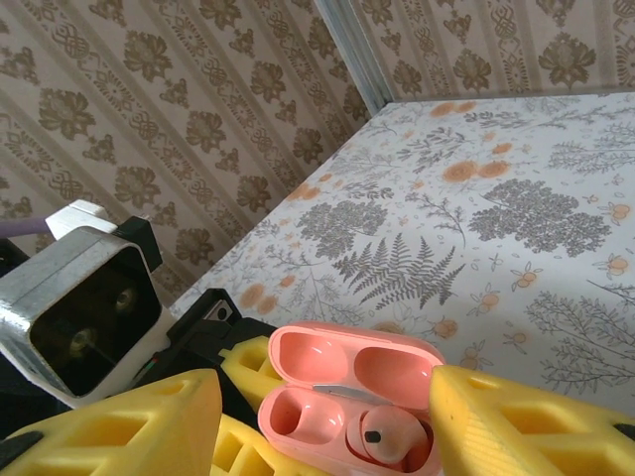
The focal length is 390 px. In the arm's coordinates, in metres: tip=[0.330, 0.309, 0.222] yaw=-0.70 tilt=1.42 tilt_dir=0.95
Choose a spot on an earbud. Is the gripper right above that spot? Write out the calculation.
Earbud: at (384, 433)
Going straight down, the gripper lands at: (374, 437)
Offset right in the picture ≈ 0.003 m
Offset up in the picture ≈ 0.000 m
Picture right, in the arm's axes = (cos(yaw), sin(yaw)) = (cos(-0.70), sin(-0.70)) = (0.765, -0.644)
Picture up, in the arm's axes = (-sin(yaw), cos(yaw)) = (0.644, 0.765)
Move = offset right * picture right + offset up * picture up = 0.003 * (0.765, -0.644) + 0.000 * (0.644, 0.765) = (0.002, -0.002) m
Goal = tip + move = (0.330, 0.309) + (0.002, -0.002) = (0.332, 0.307) m
Length of the move = sqrt(0.002^2 + (-0.002)^2) = 0.003 m
Lined up (within 0.02 m)? 0.003 < 0.02, so yes
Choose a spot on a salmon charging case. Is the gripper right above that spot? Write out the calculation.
Salmon charging case: at (340, 371)
Going straight down, the gripper lands at: (374, 437)
Offset right in the picture ≈ -0.007 m
Offset up in the picture ≈ 0.020 m
Picture right, in the arm's axes = (cos(yaw), sin(yaw)) = (cos(-0.70), sin(-0.70)) = (0.765, -0.644)
Picture up, in the arm's axes = (-sin(yaw), cos(yaw)) = (0.644, 0.765)
Move = offset right * picture right + offset up * picture up = -0.007 * (0.765, -0.644) + 0.020 * (0.644, 0.765) = (0.008, 0.020) m
Goal = tip + move = (0.330, 0.309) + (0.008, 0.020) = (0.338, 0.329) m
Length of the move = sqrt(0.008^2 + 0.020^2) = 0.022 m
Lined up (within 0.02 m)? 0.022 >= 0.02, so no
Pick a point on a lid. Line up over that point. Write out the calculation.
Lid: at (380, 364)
Going straight down, the gripper lands at: (374, 437)
Offset right in the picture ≈ 0.007 m
Offset up in the picture ≈ 0.019 m
Picture right, in the arm's axes = (cos(yaw), sin(yaw)) = (cos(-0.70), sin(-0.70)) = (0.765, -0.644)
Picture up, in the arm's axes = (-sin(yaw), cos(yaw)) = (0.644, 0.765)
Move = offset right * picture right + offset up * picture up = 0.007 * (0.765, -0.644) + 0.019 * (0.644, 0.765) = (0.018, 0.010) m
Goal = tip + move = (0.330, 0.309) + (0.018, 0.010) = (0.348, 0.319) m
Length of the move = sqrt(0.018^2 + 0.010^2) = 0.021 m
Lined up to begin with (within 0.02 m)? 0.021 >= 0.02, so no
